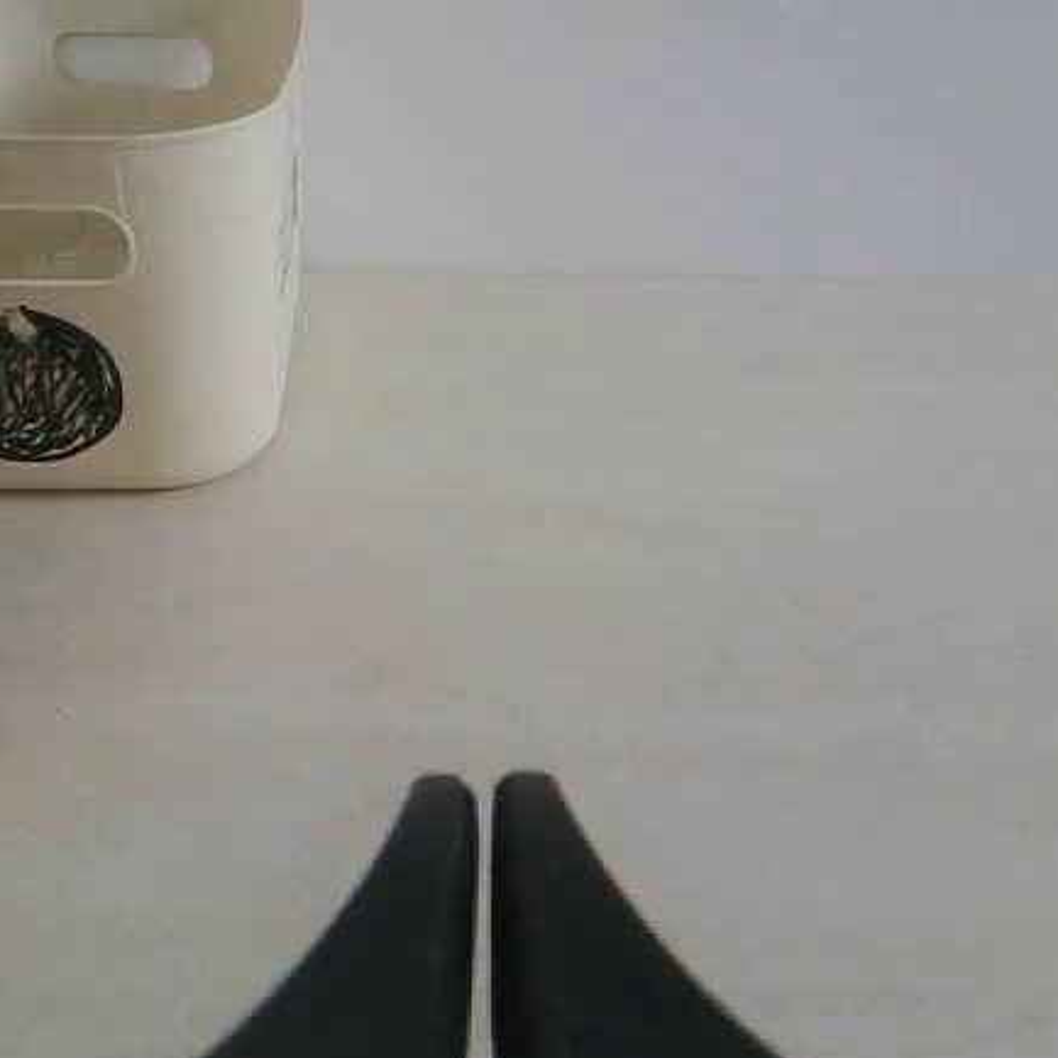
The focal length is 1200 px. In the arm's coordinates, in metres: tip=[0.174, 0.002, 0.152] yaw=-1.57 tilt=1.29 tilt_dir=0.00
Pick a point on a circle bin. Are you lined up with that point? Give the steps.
Circle bin: at (74, 177)
Going straight down, the gripper lands: below the image
Gap right in the image ≈ -0.134 m
Gap up in the image ≈ 0.306 m
Image right, in the arm's axes = (cos(yaw), sin(yaw)) = (cos(-1.57), sin(-1.57)) = (0.001, -1.000)
Image up, in the arm's axes = (-sin(yaw), cos(yaw)) = (1.000, 0.001)
Move = gap right · image right + gap up · image up = -0.134 · (0.001, -1.000) + 0.306 · (1.000, 0.001) = (0.306, 0.134) m
Target = tip + move = (0.174, 0.002) + (0.306, 0.134) = (0.480, 0.136) m
Length of the move = √(0.306² + 0.134²) = 0.334 m
Lined up (within 0.02 m)? 0.334 ≥ 0.02, so no
